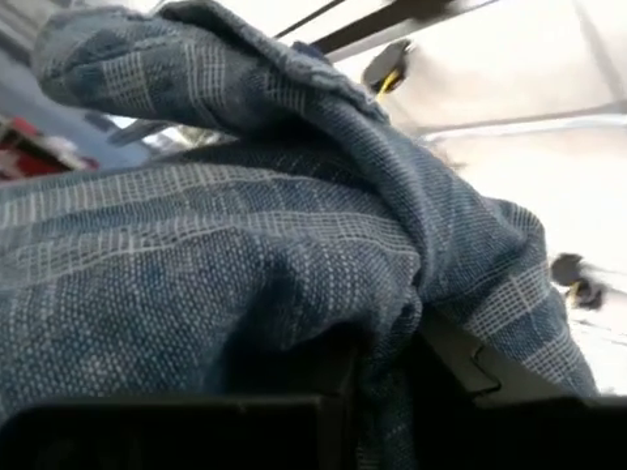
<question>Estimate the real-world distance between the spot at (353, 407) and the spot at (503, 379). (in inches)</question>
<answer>1.0 in</answer>
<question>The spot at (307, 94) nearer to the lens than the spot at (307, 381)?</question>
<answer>no</answer>
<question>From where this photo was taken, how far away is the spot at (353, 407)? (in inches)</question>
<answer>2.8 in</answer>
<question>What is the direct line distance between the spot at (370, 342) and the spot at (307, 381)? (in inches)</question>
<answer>0.9 in</answer>
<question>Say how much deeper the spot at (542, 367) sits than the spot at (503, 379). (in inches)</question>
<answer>1.3 in</answer>
